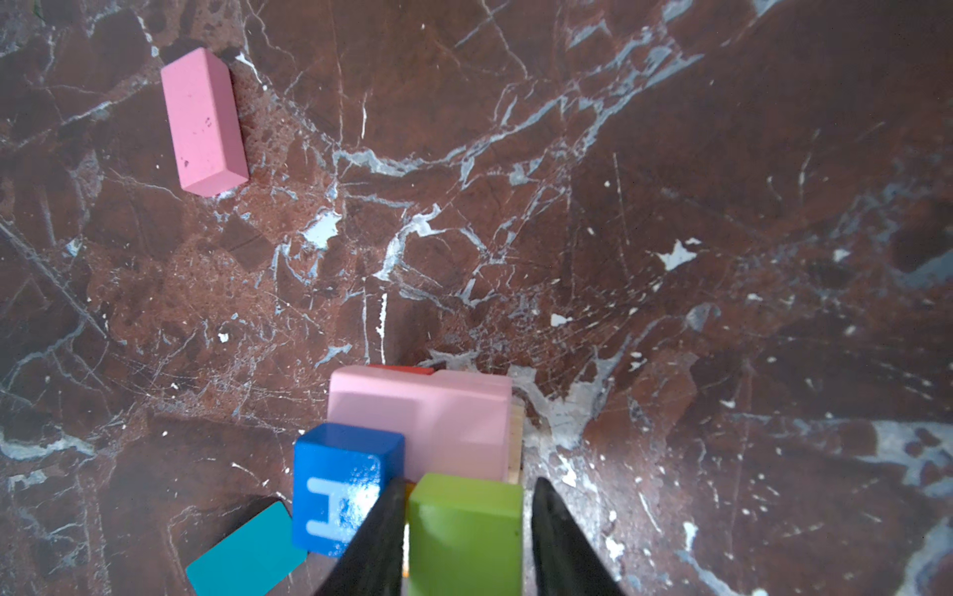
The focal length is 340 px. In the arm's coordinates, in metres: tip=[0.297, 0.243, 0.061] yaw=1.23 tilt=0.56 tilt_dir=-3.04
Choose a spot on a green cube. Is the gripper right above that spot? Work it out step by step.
Green cube: at (464, 516)
Going straight down, the gripper lands at: (461, 491)
Gap right in the image ≈ 0.003 m
Gap up in the image ≈ -0.002 m
Image right, in the arm's axes = (cos(yaw), sin(yaw)) = (cos(1.23), sin(1.23)) = (0.334, 0.942)
Image up, in the arm's axes = (-sin(yaw), cos(yaw)) = (-0.942, 0.334)
Move = gap right · image right + gap up · image up = 0.003 · (0.334, 0.942) + (-0.002) · (-0.942, 0.334) = (0.003, 0.002) m
Target = tip + move = (0.297, 0.243) + (0.003, 0.002) = (0.300, 0.245) m
Length of the move = √(0.003² + 0.002²) = 0.004 m
Lined up (within 0.02 m)? 0.004 < 0.02, so yes
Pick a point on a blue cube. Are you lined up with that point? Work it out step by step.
Blue cube: at (349, 460)
Going straight down, the gripper lands at: (461, 491)
Gap right in the image ≈ -0.031 m
Gap up in the image ≈ 0.008 m
Image right, in the arm's axes = (cos(yaw), sin(yaw)) = (cos(1.23), sin(1.23)) = (0.334, 0.942)
Image up, in the arm's axes = (-sin(yaw), cos(yaw)) = (-0.942, 0.334)
Move = gap right · image right + gap up · image up = -0.031 · (0.334, 0.942) + 0.008 · (-0.942, 0.334) = (-0.018, -0.027) m
Target = tip + move = (0.297, 0.243) + (-0.018, -0.027) = (0.279, 0.216) m
Length of the move = √((-0.018)² + (-0.027)²) = 0.032 m
Lined up (within 0.02 m)? 0.032 ≥ 0.02, so no
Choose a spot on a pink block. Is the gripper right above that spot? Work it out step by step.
Pink block: at (196, 81)
Going straight down, the gripper lands at: (461, 491)
Gap right in the image ≈ -0.144 m
Gap up in the image ≈ 0.154 m
Image right, in the arm's axes = (cos(yaw), sin(yaw)) = (cos(1.23), sin(1.23)) = (0.334, 0.942)
Image up, in the arm's axes = (-sin(yaw), cos(yaw)) = (-0.942, 0.334)
Move = gap right · image right + gap up · image up = -0.144 · (0.334, 0.942) + 0.154 · (-0.942, 0.334) = (-0.193, -0.084) m
Target = tip + move = (0.297, 0.243) + (-0.193, -0.084) = (0.104, 0.159) m
Length of the move = √((-0.193)² + (-0.084)²) = 0.210 m
Lined up (within 0.02 m)? 0.210 ≥ 0.02, so no
